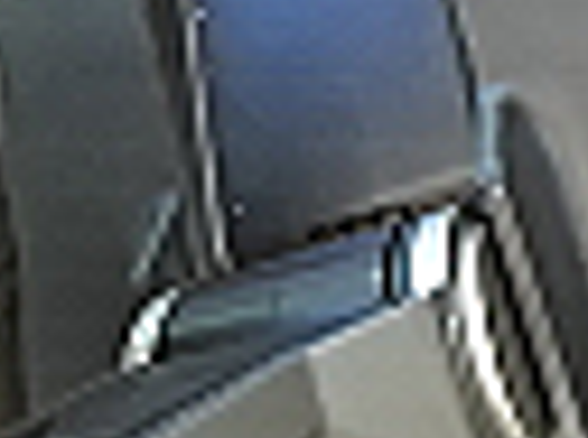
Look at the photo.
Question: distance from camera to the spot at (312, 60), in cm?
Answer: Its depth is about 50 cm.

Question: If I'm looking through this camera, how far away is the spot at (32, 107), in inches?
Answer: 22 in from the camera.

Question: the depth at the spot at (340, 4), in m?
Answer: 0.49 m, roughly.

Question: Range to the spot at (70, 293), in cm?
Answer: The depth is 54 cm.

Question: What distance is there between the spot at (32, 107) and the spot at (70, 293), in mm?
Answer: Roughly 125 mm in a straight line.

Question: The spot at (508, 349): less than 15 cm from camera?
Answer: No

